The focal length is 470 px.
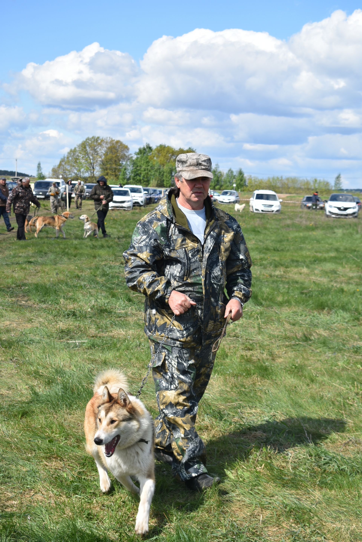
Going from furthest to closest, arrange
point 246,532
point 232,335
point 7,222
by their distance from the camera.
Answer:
point 7,222
point 232,335
point 246,532

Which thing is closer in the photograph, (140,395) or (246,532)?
(246,532)

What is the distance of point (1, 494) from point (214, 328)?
1761mm

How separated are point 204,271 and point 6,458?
1953mm

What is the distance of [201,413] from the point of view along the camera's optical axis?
14.5 ft

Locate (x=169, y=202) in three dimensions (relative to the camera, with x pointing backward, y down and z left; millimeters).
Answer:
(-3350, -487, 79)

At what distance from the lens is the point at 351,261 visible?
1362 centimetres

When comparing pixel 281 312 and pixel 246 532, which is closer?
pixel 246 532

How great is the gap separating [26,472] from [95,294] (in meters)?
5.37

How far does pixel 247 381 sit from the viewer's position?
5.22 meters

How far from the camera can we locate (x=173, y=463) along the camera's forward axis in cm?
341

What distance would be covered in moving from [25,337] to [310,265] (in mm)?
8896

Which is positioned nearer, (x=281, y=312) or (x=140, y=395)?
(x=140, y=395)

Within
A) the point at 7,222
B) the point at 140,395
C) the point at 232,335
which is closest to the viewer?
the point at 140,395

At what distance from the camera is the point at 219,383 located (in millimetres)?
5160

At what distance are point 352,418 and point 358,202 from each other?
29.2m

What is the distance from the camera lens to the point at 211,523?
2902 mm

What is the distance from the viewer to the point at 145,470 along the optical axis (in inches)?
116

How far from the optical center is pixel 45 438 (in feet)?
12.2

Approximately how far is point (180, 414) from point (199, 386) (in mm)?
346

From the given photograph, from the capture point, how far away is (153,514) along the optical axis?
2994mm

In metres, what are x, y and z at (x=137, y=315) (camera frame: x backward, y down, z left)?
(-7.66, 0.73, 0.70)

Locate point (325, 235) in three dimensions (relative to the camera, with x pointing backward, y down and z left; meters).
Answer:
(-19.83, -1.47, -6.05)
